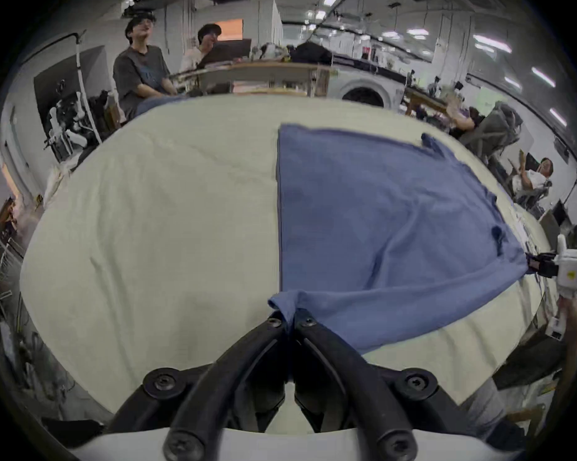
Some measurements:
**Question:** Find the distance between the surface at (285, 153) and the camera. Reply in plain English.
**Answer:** From where the picture was taken, the surface at (285, 153) is about 0.283 m away.

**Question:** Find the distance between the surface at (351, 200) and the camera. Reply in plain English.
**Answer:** From where the picture was taken, the surface at (351, 200) is about 0.230 m away.

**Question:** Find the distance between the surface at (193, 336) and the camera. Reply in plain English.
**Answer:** From where the picture was taken, the surface at (193, 336) is about 0.132 m away.

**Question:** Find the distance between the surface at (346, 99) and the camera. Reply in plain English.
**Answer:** From where the picture was taken, the surface at (346, 99) is about 1.004 m away.

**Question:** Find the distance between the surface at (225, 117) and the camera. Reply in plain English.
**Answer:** From where the picture was taken, the surface at (225, 117) is about 0.419 m away.

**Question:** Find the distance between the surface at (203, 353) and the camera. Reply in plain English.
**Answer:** From where the picture was taken, the surface at (203, 353) is about 0.126 m away.

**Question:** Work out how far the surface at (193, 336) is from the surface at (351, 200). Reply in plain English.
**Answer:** A straight line from the surface at (193, 336) to the surface at (351, 200) would be 0.245 m long.

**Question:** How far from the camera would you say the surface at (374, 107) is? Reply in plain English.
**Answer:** From where the picture was taken, the surface at (374, 107) is about 0.748 m away.

